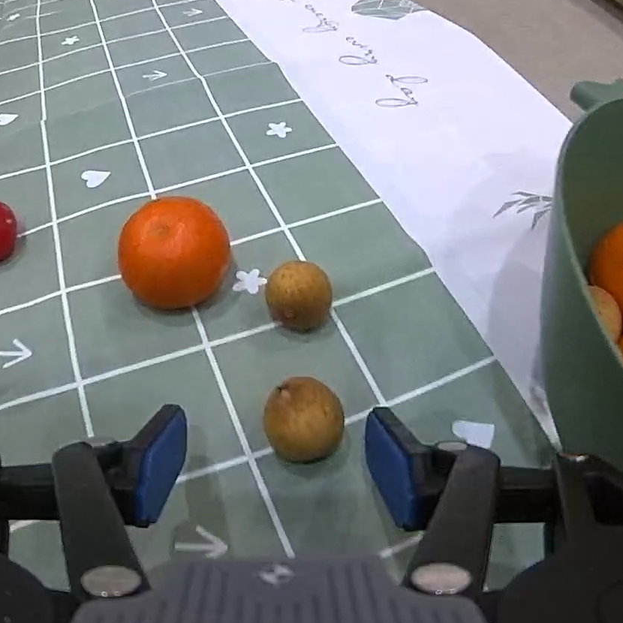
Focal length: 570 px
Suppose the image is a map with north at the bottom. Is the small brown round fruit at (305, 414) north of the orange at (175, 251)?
yes

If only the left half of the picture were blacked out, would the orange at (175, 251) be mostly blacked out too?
yes

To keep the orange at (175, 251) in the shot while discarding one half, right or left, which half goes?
right

